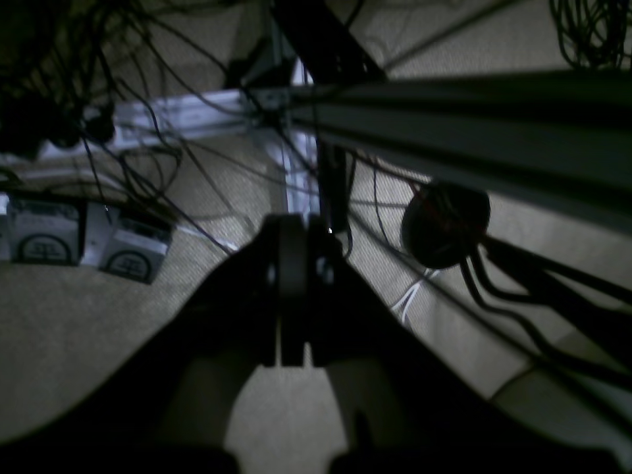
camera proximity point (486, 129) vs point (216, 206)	point (486, 129)
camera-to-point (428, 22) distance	68 centimeters
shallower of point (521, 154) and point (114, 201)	point (521, 154)
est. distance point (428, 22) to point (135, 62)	52 centimeters
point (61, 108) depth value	40 centimeters
